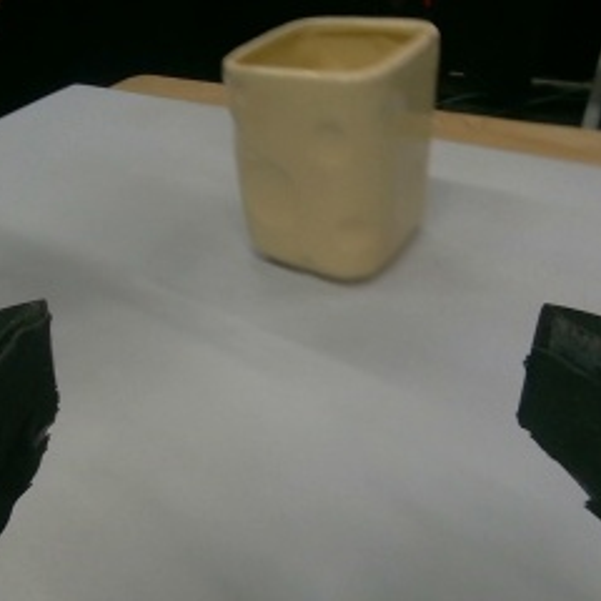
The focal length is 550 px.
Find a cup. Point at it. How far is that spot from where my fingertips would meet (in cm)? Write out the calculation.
Where the fingertips would meet: pixel (274, 331), depth ≈ 11.2 cm
Cup: pixel (334, 143), depth ≈ 23.5 cm
Forward = object depth - fingertip depth = 23.5 - 11.2 = 12.3 cm
Right of the fingertips ≈ 3.5 cm
Down from the fingertips ≈ -7.4 cm
Straight-line distance = sqrt(forward^2 + right^2 + down^2) = sqrt(12.3^2 + 3.5^2 + (-7.4)^2) = 14.8 cm
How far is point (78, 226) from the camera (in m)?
0.379
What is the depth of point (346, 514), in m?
0.192
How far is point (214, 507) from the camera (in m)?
0.202
